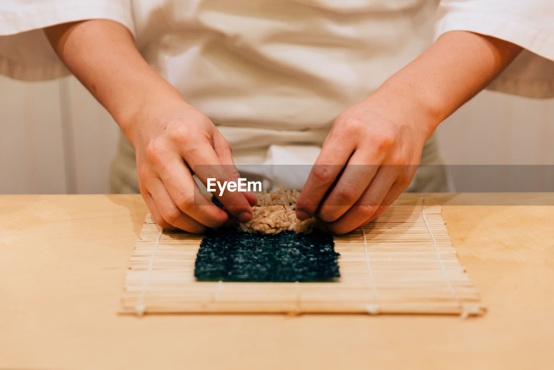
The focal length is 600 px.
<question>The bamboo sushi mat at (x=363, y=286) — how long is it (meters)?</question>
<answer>0.242 m</answer>
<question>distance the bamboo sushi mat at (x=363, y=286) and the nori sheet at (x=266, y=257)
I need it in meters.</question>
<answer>0.080 m</answer>
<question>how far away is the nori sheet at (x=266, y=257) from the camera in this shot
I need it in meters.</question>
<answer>0.460 m</answer>
